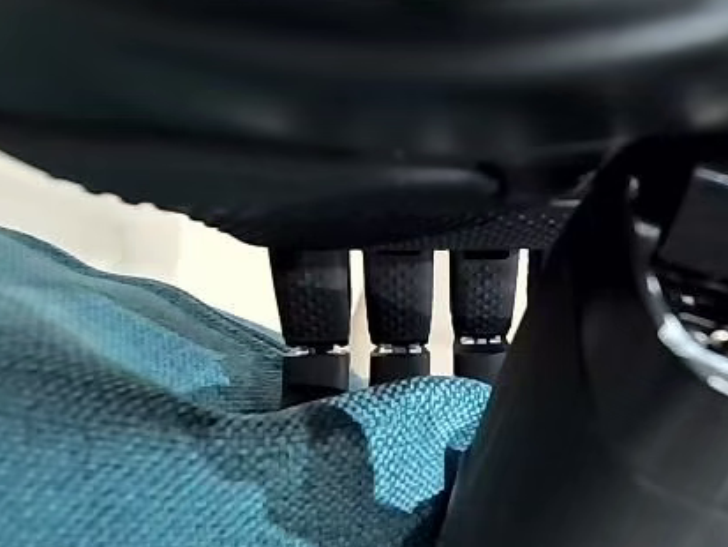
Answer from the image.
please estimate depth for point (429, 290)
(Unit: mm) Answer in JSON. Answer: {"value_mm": 136}
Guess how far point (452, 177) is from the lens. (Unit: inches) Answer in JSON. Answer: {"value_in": 2.7}
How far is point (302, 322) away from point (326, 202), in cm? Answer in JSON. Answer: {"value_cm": 5.6}
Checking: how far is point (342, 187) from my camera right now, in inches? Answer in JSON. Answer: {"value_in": 2.8}
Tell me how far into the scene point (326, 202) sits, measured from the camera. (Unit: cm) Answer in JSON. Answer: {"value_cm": 7.4}
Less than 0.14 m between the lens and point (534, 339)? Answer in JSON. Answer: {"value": true}
